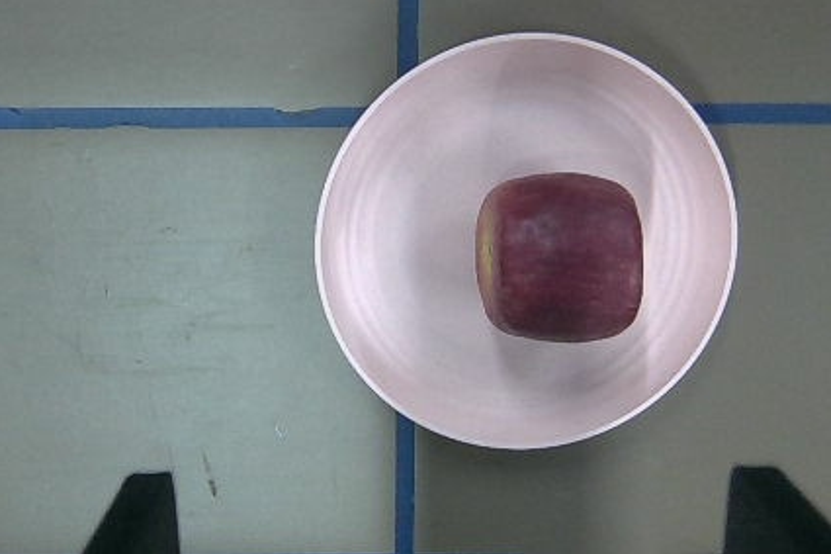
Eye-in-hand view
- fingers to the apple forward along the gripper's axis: 22 centimetres
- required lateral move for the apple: Right
